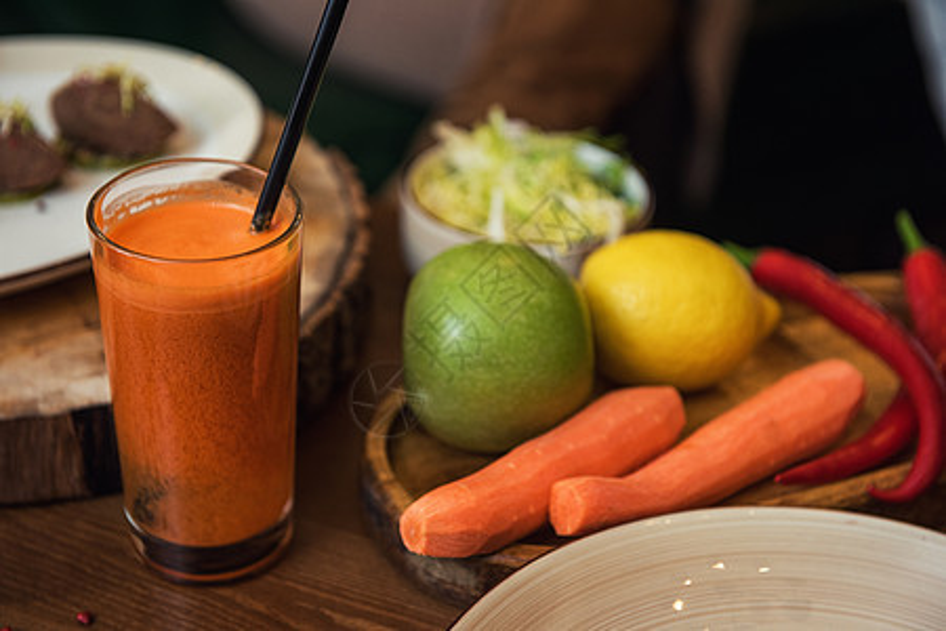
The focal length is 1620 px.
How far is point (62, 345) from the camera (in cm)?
63.5
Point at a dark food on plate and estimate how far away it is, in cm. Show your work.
Location: (110, 118)
Edges: (53, 102), (171, 133)
Apparent size = √((171 − 53)² + (133 − 102)²) = 122 px
True size ≈ 5.7 cm
Distance from the camera = focal length × true size / apparent size = 1620 × 5.7 / 122 = 75.7 cm
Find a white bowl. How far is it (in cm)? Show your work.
Location: (450, 236)
Edges: (400, 228), (652, 213)
Apparent size = √((652 − 400)² + (228 − 213)²) = 252 px
True size ≈ 11.3 cm
Distance from the camera = focal length × true size / apparent size = 1620 × 11.3 / 252 = 72.6 cm
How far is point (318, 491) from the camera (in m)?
0.635
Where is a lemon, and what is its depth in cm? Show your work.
Location: (673, 310)
Edges: (583, 287), (770, 331)
Apparent size = √((770 − 583)² + (331 − 287)²) = 192 px
True size ≈ 7.6 cm
Distance from the camera = focal length × true size / apparent size = 1620 × 7.6 / 192 = 64.1 cm
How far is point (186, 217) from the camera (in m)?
0.550
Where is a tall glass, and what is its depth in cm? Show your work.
Location: (200, 360)
Edges: (183, 158), (217, 579)
Apparent size = √((217 − 183)² + (579 − 158)²) = 422 px
True size ≈ 14.4 cm
Distance from the camera = focal length × true size / apparent size = 1620 × 14.4 / 422 = 55.3 cm
